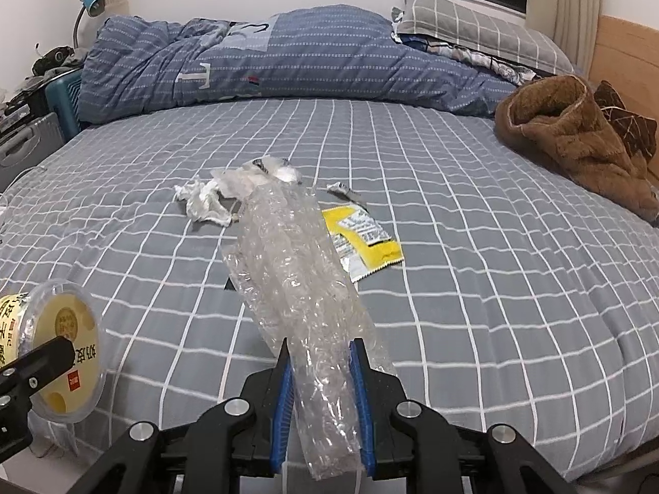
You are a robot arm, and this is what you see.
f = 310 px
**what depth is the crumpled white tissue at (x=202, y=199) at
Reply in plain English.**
339 millimetres from the camera.

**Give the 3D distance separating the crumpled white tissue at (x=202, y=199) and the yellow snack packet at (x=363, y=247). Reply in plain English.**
~195 millimetres

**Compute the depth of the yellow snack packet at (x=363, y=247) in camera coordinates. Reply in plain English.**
The camera is 306 millimetres from the yellow snack packet at (x=363, y=247).

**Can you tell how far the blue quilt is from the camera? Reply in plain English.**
The blue quilt sits about 715 millimetres away.

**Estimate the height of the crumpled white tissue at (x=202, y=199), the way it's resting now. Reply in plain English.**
It stands 45 millimetres high.

